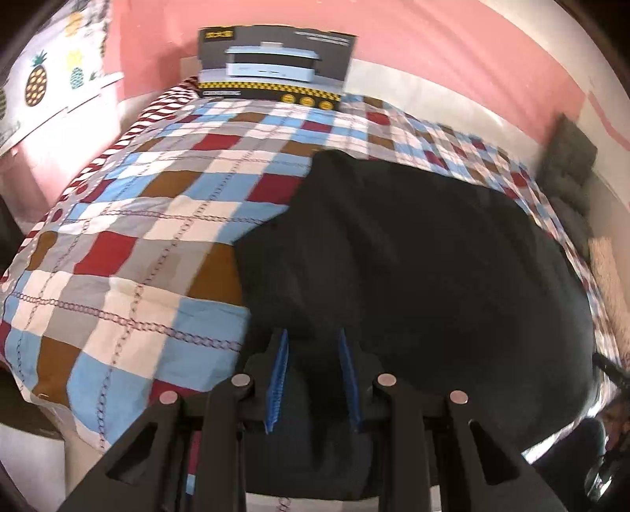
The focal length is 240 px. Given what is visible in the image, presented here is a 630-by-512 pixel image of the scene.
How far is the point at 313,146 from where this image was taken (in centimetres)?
42.2

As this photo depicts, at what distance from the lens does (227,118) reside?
446 millimetres

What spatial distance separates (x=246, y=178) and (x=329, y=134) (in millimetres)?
273

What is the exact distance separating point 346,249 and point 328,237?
0.057ft

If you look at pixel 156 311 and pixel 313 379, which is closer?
pixel 313 379

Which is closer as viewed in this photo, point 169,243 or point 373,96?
point 169,243

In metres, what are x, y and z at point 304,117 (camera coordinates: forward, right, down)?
(0.510, -0.018, -0.376)

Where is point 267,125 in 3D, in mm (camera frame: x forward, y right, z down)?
(452, -96, -314)

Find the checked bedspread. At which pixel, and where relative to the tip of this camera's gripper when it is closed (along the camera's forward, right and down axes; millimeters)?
[130, 236], offset (84, -204, -74)

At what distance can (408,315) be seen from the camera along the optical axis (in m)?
0.152

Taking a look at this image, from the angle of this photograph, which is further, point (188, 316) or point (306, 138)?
point (306, 138)

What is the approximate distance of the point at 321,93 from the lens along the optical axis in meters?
0.528

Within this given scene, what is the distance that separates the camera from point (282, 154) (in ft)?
1.235

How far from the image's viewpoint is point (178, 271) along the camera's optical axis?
0.660 ft

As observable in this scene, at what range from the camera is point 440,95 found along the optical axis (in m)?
0.611

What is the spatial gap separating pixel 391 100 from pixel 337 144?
1.563 feet

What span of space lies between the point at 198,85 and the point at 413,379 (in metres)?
0.820

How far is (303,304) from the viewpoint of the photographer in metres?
0.154
